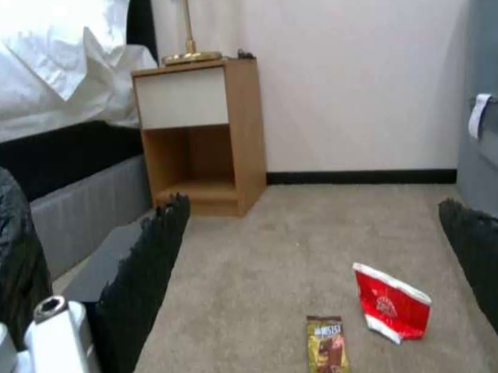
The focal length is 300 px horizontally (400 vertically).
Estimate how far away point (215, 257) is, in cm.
93.5
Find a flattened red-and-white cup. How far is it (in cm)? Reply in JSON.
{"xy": [392, 302], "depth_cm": 60.7}
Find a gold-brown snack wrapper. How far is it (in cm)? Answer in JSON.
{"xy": [328, 357], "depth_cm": 57.5}
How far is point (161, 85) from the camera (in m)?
1.09
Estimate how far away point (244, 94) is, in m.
1.18
